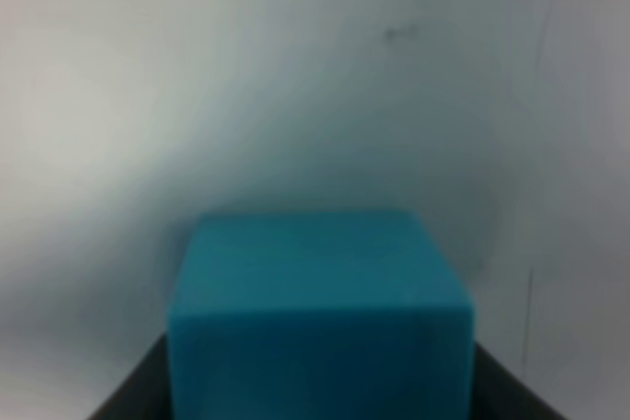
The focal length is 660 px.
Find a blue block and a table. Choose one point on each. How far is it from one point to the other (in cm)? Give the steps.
Blue block: at (321, 293), depth: about 8.1 cm
Table: at (72, 96), depth: about 10.2 cm
Offset across the image: about 4.6 cm
Depth offset = 10.2 - 8.1 = 2.1 cm
Total distance = sqrt(offset across the image^2 + depth offset^2) = sqrt(4.6^2 + 2.1^2) = 5.1 cm
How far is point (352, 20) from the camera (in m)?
0.101
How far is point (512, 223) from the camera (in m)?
0.109
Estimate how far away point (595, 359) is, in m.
0.115
